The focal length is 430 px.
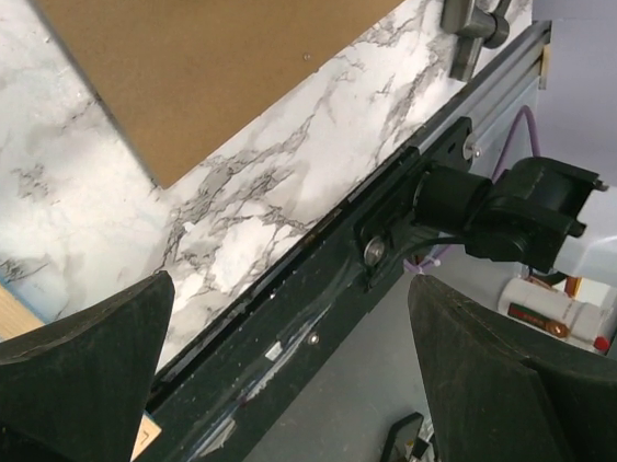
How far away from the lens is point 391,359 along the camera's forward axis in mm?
530

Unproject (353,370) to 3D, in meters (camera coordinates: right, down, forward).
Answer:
(0.049, 0.151, 0.464)

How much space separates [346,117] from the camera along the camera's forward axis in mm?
324

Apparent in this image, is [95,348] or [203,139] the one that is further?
[203,139]

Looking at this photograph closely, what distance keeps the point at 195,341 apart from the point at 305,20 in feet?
0.71

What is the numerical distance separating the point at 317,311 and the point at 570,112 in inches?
18.77

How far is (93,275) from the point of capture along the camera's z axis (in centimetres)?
22.0

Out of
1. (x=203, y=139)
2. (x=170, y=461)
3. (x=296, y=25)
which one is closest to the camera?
(x=203, y=139)

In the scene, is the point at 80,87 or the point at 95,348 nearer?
the point at 95,348

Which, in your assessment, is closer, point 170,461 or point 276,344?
point 170,461

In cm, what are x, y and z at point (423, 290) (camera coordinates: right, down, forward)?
(3.5, 1.8, 13.1)

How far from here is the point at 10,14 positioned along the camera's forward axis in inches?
6.36

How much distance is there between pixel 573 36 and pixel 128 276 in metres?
0.58

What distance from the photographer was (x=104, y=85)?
190mm

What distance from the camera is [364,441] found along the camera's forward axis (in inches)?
21.85

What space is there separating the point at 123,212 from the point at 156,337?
11.0 cm

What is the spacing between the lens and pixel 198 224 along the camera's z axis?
0.846 feet

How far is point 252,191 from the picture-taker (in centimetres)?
28.0

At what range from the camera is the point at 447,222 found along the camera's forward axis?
0.40m

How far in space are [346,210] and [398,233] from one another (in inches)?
3.27

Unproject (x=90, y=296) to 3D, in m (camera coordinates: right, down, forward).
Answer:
(-0.113, 0.034, 0.223)

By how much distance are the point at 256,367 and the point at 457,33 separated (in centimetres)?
33.2

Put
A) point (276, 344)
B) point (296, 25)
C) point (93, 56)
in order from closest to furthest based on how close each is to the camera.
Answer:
point (93, 56) < point (296, 25) < point (276, 344)
